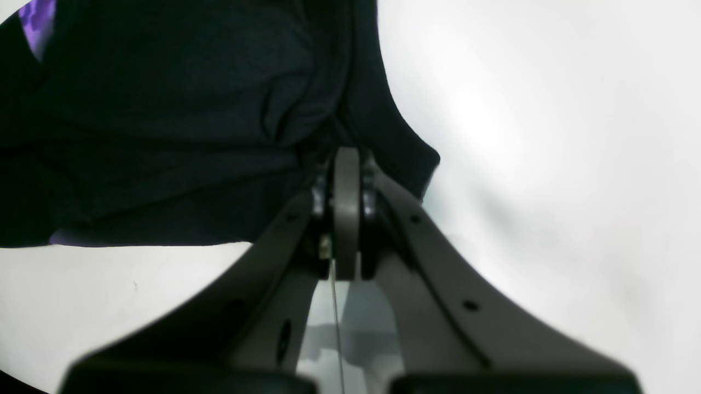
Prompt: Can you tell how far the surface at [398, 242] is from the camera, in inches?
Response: Measured from the camera, the surface at [398, 242] is 3.1 inches away.

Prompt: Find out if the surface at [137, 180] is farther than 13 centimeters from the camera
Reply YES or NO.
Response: YES.

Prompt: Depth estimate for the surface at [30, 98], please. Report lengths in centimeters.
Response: Looking through the camera, the surface at [30, 98] is about 19.6 centimeters away.

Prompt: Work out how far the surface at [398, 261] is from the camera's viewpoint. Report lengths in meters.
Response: Seen from the camera, the surface at [398, 261] lies at a depth of 0.080 meters.

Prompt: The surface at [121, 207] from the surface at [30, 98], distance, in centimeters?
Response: distance from the surface at [121, 207] to the surface at [30, 98] is roughly 10.1 centimeters

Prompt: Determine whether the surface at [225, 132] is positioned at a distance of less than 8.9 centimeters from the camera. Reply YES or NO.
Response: NO.

